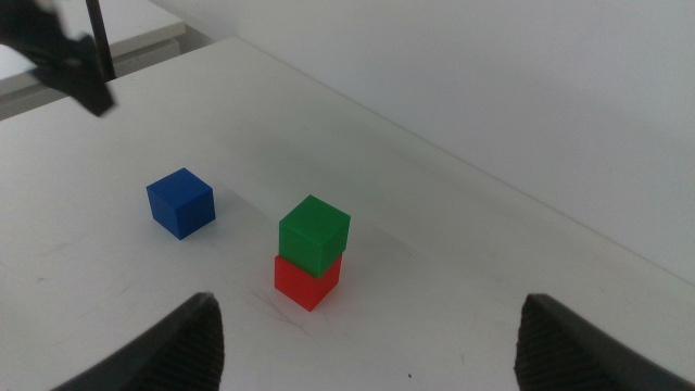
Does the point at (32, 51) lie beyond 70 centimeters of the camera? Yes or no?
no
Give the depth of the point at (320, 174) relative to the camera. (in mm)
669
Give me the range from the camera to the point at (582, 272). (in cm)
59
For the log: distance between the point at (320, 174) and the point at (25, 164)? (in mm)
372
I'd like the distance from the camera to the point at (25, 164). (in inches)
24
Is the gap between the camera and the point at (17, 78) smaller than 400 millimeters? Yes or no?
no
